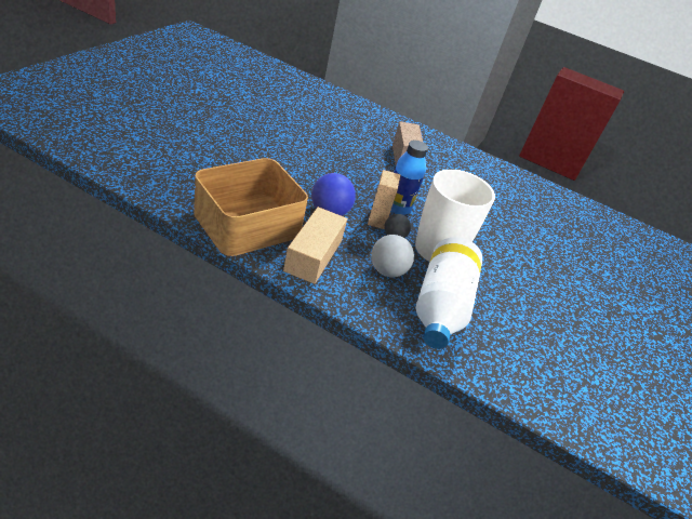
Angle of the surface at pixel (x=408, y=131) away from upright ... 89°
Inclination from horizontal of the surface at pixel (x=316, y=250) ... 0°
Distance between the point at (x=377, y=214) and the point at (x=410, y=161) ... 0.09 metres
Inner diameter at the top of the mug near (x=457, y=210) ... 0.08 metres
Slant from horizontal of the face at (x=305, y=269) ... 90°
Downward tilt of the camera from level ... 40°
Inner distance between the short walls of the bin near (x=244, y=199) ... 0.12 metres
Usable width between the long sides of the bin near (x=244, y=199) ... 0.11 metres
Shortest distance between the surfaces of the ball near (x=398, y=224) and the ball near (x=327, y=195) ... 0.05 metres
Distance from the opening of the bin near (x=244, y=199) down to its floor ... 0.06 metres
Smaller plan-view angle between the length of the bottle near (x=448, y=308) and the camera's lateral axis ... 72°
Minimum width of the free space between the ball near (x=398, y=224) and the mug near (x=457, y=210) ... 0.01 metres
